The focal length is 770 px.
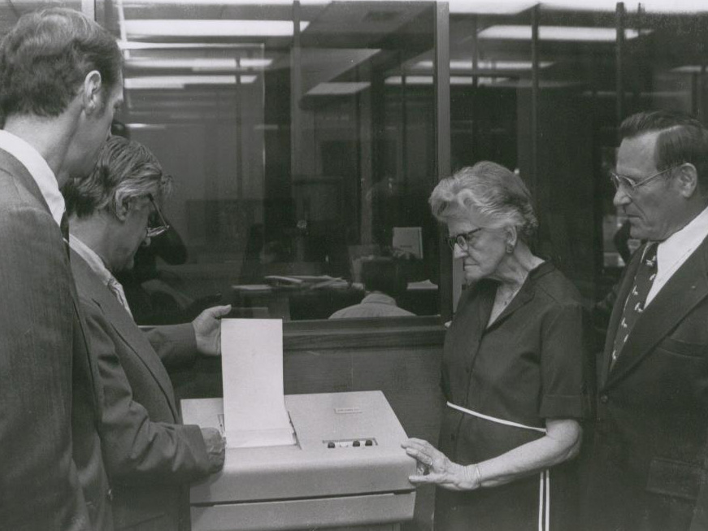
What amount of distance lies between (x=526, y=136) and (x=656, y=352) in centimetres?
113

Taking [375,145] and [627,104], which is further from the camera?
[627,104]

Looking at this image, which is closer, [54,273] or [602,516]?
[54,273]

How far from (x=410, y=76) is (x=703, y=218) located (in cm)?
98

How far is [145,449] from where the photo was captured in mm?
1511

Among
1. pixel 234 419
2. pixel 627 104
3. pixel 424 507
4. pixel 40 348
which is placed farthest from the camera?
pixel 627 104

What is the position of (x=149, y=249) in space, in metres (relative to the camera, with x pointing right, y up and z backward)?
(-0.61, 0.05, -2.29)

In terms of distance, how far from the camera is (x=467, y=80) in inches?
97.0

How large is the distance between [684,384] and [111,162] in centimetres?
142

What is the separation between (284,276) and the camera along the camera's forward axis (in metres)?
2.39

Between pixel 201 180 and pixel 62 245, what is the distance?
121 cm

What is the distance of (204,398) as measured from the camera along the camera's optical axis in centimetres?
219

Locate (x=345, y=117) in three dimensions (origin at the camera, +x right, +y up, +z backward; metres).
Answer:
(-0.03, 0.47, -2.43)

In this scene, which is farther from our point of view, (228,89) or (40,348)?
(228,89)

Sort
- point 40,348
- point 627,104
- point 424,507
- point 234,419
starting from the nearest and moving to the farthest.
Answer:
point 40,348, point 234,419, point 424,507, point 627,104

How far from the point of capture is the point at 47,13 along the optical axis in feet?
4.36

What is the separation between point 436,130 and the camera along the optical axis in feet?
7.79

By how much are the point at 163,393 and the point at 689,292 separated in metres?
1.23

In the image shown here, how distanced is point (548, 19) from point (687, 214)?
1.18 meters

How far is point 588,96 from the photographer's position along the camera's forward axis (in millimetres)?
2969

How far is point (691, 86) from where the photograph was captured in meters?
2.99

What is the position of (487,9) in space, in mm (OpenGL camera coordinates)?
(435, 835, -2510)

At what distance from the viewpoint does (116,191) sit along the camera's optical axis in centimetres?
174
